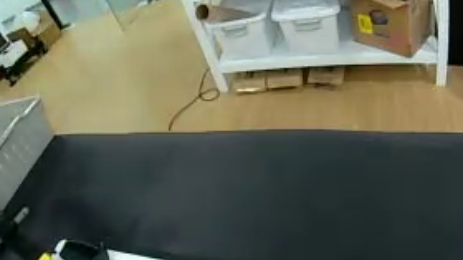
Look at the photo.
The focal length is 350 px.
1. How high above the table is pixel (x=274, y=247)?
0.000 m.
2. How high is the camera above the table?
0.275 m.
